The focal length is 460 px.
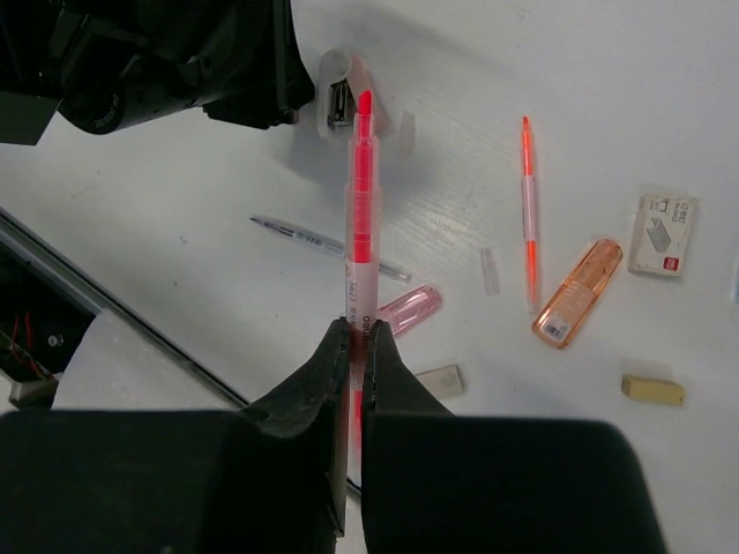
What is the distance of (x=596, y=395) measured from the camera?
0.322m

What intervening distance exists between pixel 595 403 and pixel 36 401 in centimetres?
51.8

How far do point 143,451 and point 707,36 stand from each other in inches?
16.15

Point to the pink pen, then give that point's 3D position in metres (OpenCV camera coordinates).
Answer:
[359, 208], at (-0.005, -0.018, 0.125)

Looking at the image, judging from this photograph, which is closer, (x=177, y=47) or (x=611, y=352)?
(x=177, y=47)

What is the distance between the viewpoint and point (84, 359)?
424 millimetres

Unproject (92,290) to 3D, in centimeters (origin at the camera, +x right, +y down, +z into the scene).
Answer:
(-27.5, 1.6, 43.1)

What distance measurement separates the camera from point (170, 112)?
225 millimetres

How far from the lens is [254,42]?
0.252 m

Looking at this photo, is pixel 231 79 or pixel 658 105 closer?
pixel 231 79

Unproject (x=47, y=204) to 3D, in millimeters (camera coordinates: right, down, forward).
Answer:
(-331, -69, 447)

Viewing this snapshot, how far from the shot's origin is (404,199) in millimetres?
359

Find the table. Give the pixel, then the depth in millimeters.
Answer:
[646, 70], 319 millimeters

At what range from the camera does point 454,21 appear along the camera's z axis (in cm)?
35.3

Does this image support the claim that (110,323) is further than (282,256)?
Yes

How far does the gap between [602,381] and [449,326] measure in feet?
0.376

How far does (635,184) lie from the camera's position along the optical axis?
0.319 meters

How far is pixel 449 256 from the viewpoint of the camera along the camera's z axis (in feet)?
1.146

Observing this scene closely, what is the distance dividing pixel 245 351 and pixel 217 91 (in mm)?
223
